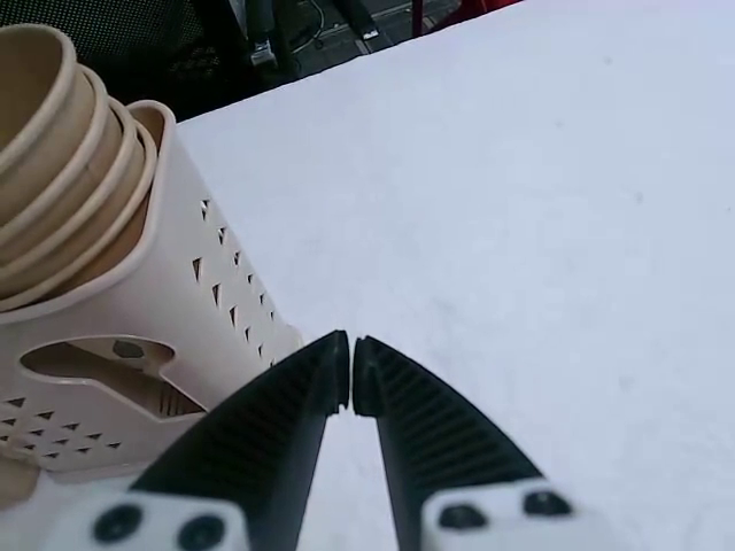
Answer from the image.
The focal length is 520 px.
Query: please estimate depth for the surface at (610, 342)
Give it in mm. Reply in plain English.
Result: I'd say 260 mm.
Query: Where along the depth axis is the surface at (718, 429), counting from the camera? Give it in mm. Reply in plain English.
Result: About 231 mm.
Query: What's the depth of the surface at (179, 53) in this frame? Give it in mm. Reply in plain English.
Result: That's 620 mm.
Query: What is the depth separation between the surface at (74, 388) and the surface at (729, 194), the farther of the two? Give it in mm. Reply in plain English.
Result: Estimated 105 mm.
Query: Range to the surface at (402, 118)? Give it in mm. Reply in plain English.
Result: Roughly 378 mm.
Query: Give me the range from the camera to the surface at (231, 451). Give it in mm. Reply in plain English.
Result: I'd estimate 92 mm.
Query: Distance from the surface at (74, 388) to the surface at (610, 342)? Give it in mm. Reply in plain English.
Result: roughly 238 mm
